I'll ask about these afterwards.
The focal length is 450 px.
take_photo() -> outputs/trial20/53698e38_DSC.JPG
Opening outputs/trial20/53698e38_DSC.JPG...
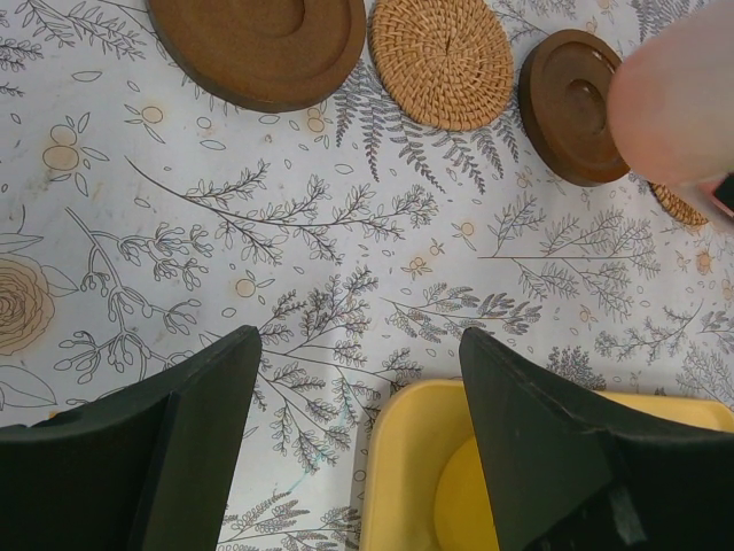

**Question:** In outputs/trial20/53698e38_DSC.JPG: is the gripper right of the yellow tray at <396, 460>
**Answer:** no

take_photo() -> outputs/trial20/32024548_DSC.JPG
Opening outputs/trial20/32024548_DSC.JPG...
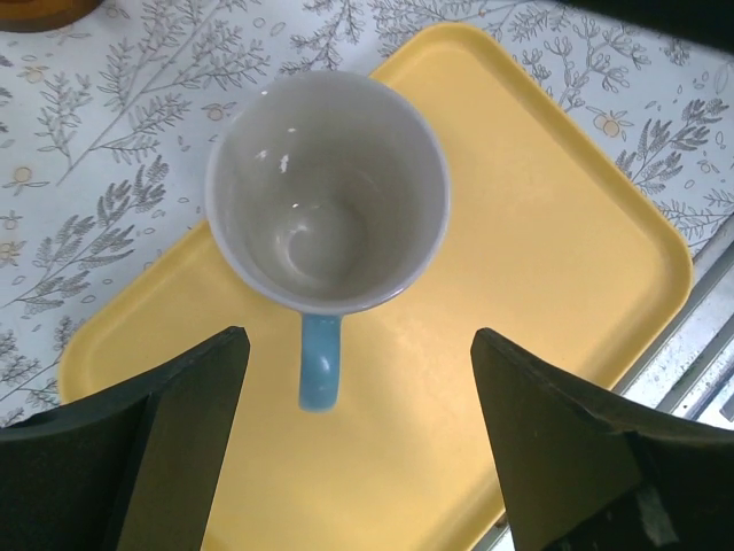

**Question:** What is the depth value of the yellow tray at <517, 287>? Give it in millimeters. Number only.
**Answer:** 256

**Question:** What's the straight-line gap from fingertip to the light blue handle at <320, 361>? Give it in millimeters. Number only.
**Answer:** 16

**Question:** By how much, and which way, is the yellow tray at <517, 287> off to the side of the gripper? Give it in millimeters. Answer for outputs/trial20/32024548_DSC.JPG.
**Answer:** right: 89

